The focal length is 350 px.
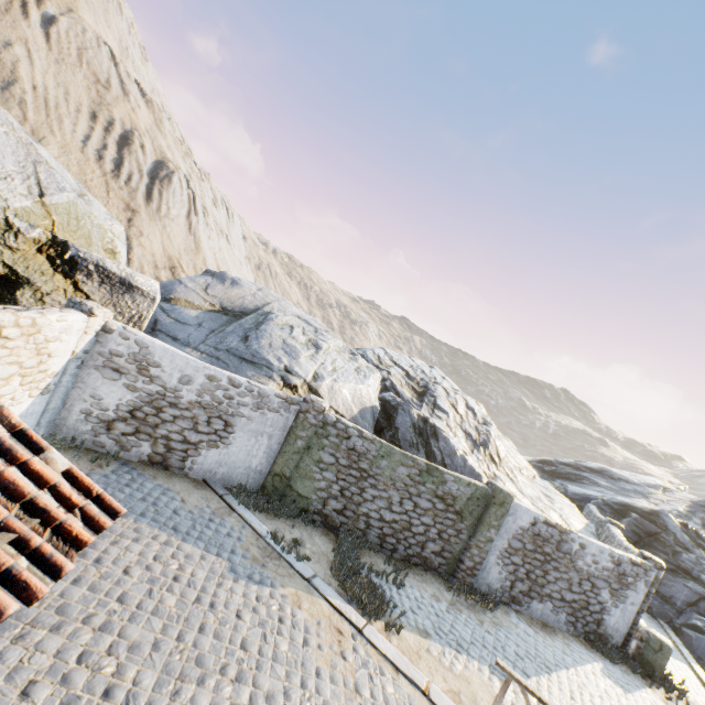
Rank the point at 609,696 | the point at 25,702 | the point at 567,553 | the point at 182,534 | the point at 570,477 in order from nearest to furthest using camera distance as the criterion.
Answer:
the point at 25,702
the point at 182,534
the point at 609,696
the point at 567,553
the point at 570,477

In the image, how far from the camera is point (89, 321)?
25.9ft

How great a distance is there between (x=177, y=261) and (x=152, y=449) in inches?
988

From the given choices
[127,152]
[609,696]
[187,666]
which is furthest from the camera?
[127,152]

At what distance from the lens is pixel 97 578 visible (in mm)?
5457

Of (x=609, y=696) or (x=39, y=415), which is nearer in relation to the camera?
(x=39, y=415)

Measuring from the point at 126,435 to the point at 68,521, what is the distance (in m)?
7.77

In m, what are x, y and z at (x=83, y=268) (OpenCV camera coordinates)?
(-6.70, -2.10, 8.77)

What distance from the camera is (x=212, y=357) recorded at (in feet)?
35.2

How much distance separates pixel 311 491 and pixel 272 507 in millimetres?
1132

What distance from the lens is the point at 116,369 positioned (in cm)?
849

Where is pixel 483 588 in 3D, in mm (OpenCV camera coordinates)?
(3990, 7222, 10773)

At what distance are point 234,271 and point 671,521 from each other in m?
43.3

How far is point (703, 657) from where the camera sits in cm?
1466

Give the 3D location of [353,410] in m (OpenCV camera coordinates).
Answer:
(0.02, 2.14, 13.07)

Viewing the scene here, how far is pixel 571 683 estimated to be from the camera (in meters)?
8.61

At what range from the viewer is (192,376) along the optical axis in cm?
908

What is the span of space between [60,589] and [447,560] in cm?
945

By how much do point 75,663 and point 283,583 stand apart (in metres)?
3.70

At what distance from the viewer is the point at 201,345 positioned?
11.0m

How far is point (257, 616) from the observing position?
6184 millimetres

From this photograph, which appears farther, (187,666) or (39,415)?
(39,415)
